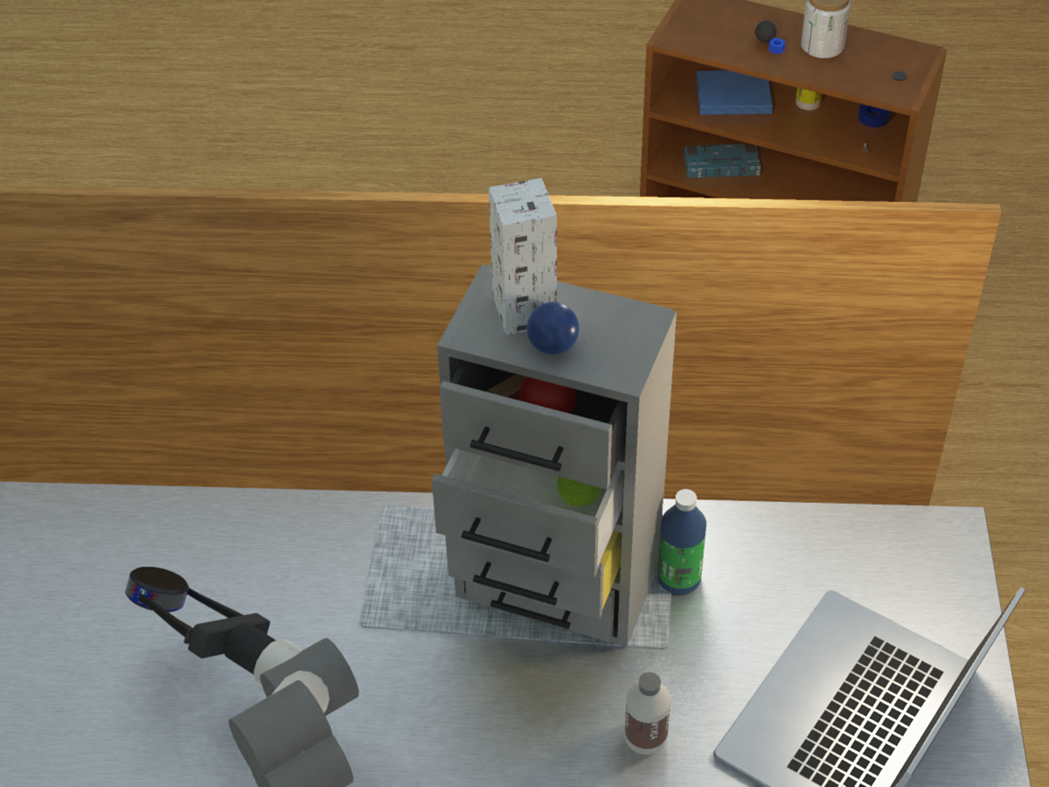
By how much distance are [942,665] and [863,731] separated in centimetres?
17.0

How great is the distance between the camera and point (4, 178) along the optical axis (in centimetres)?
424.9

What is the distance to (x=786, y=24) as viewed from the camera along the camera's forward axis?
3.308m

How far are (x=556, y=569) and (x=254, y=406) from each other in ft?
3.115

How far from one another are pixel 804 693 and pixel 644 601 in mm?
278

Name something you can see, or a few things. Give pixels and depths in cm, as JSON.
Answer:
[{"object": "bottle", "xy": [647, 714], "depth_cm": 238.8}, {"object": "can", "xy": [157, 588], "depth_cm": 246.6}]

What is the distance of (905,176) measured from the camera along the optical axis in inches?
127.38

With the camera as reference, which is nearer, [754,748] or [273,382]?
[754,748]

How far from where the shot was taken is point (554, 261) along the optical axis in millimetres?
2180

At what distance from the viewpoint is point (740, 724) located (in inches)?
97.51

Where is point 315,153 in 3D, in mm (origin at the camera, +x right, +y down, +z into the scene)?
(-512, -586, 4296)

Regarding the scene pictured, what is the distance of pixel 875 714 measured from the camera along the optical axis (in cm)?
248.3

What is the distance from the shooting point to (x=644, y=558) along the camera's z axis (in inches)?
99.61

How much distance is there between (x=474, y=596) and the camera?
260.5 cm

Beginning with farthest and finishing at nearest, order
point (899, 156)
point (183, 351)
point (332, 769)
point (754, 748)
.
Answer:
point (899, 156) → point (183, 351) → point (754, 748) → point (332, 769)

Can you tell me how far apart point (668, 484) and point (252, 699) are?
1014 mm

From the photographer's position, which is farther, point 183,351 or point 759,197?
point 759,197

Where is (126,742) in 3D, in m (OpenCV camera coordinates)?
(-0.563, 0.494, 2.485)
